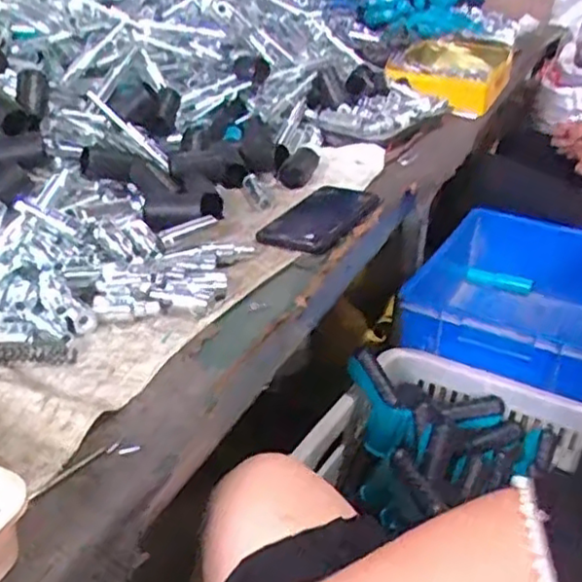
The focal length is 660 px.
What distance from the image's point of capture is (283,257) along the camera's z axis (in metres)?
0.655

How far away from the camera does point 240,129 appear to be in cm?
93.7

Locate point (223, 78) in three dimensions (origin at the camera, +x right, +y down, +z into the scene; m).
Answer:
(-0.098, -0.309, 0.974)

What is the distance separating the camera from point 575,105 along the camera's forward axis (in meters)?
1.965

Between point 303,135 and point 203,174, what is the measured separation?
0.751 ft

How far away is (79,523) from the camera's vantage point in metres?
0.367

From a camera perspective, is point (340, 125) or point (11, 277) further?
point (340, 125)

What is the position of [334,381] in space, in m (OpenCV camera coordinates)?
(0.073, 0.152, 1.101)

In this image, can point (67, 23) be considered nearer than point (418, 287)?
Yes

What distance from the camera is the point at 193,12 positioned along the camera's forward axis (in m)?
0.989

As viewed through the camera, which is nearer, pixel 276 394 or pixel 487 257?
pixel 276 394

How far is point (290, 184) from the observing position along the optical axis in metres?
0.815

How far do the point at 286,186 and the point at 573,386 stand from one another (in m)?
0.466

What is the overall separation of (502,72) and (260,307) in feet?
3.172

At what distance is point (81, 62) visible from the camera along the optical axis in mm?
893

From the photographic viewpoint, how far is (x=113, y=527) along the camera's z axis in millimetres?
379

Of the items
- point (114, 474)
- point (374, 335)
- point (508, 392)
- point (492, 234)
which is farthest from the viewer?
point (492, 234)

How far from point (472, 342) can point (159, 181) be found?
1.566 ft

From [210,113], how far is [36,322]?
496mm

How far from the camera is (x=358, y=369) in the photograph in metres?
0.855

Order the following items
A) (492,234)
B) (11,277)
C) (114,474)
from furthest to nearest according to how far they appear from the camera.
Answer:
1. (492,234)
2. (11,277)
3. (114,474)

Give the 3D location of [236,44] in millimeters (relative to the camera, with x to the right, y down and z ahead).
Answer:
(-79, -361, 981)

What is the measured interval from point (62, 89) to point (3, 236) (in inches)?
15.18
